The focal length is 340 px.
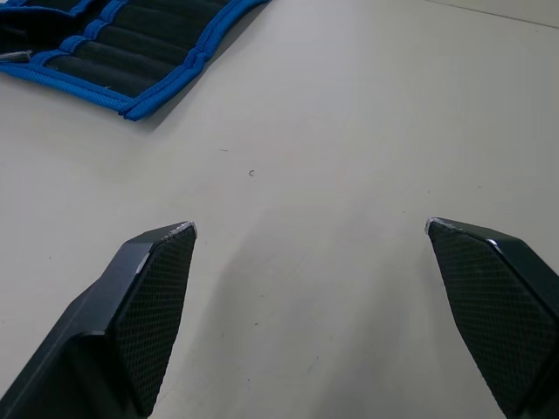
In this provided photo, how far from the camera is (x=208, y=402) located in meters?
0.101

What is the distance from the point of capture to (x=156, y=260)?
2.77 inches

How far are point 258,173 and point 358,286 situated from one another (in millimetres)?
63

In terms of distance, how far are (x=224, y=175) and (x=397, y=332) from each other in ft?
0.299

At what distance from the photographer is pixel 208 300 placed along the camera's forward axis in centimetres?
11.9

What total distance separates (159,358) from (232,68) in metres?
0.162

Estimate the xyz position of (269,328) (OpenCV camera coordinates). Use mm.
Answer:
(-3, 40, 113)

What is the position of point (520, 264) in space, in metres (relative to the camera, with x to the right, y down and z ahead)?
(0.047, 0.011, 0.066)

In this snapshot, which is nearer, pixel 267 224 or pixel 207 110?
pixel 267 224

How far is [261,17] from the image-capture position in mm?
220

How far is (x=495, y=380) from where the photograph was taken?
2.74 inches

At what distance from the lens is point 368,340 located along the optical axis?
0.107 metres

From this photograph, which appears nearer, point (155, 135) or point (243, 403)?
point (243, 403)

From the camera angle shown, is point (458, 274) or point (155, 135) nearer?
point (458, 274)

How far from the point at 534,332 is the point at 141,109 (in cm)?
16.9

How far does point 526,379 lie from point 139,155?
0.513 feet

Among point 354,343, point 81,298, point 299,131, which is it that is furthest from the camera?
point 299,131

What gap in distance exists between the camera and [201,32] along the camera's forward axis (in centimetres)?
20.1

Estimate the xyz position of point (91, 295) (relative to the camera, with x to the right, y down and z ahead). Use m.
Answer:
(-0.033, 0.016, 0.060)

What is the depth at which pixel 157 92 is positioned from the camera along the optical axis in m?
0.174

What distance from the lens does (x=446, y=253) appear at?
0.302 ft

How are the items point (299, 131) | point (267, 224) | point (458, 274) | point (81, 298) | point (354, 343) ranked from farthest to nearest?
point (299, 131)
point (267, 224)
point (354, 343)
point (458, 274)
point (81, 298)
